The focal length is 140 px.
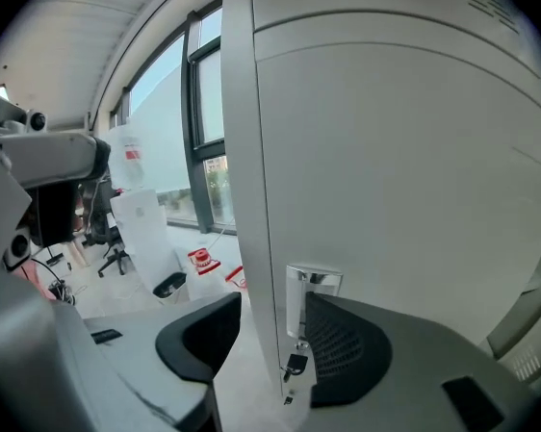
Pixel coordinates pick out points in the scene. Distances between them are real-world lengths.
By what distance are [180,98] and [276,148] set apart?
1437mm

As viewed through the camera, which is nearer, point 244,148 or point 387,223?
point 387,223

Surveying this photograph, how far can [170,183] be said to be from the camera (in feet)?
4.068

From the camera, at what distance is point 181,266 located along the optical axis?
1001 mm

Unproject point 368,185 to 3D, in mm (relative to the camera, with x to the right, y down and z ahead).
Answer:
(60, -19, 79)

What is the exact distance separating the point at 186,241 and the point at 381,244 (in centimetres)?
129.8

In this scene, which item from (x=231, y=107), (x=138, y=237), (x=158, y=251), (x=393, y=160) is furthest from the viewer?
(x=158, y=251)

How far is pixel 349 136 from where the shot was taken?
0.074 metres

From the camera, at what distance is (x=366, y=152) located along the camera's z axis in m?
0.073

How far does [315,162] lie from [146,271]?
114.0 centimetres

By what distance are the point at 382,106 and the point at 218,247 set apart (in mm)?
1037

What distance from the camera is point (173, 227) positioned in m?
1.379

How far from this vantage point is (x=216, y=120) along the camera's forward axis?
0.895 metres

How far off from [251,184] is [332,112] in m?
0.070

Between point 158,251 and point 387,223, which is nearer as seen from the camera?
point 387,223

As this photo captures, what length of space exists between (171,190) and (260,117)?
1539 millimetres

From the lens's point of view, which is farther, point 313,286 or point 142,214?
point 142,214

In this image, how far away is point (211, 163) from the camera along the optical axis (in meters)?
1.068

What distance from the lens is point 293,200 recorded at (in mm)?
99

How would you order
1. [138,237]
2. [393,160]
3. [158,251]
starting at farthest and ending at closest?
[158,251]
[138,237]
[393,160]

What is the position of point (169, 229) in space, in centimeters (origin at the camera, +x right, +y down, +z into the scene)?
(-106.1, 13.6, 135.2)

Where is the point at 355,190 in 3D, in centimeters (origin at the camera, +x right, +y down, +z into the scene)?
(5.3, -1.6, 8.2)

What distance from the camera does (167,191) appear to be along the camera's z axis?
133.8 centimetres
